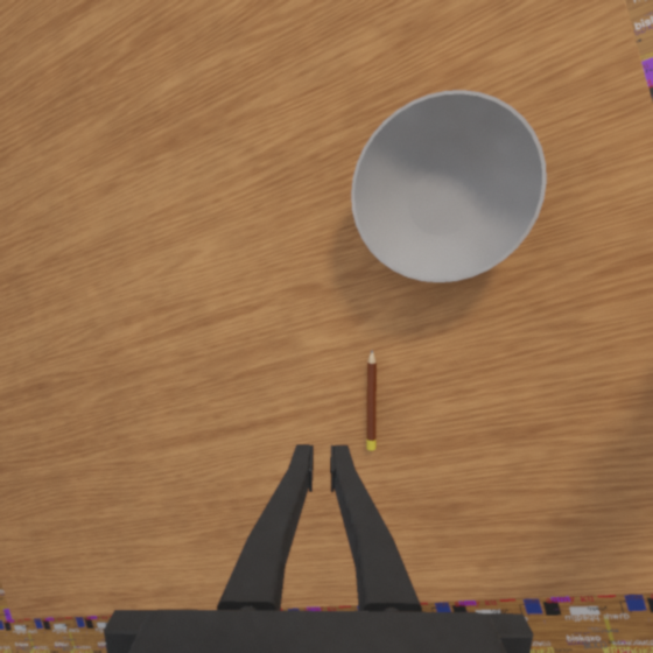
Q: Taking 10 inches as the threshold, is the pencil at 371,402 beyond it from the camera?
A: Yes.
Q: Taking 38 inches as the threshold, is the bowl at 448,185 beyond it from the camera?
A: No.
Q: Taking 9 inches as the threshold, is the spot at pixel 455,116 beyond it from the camera?
A: Yes.
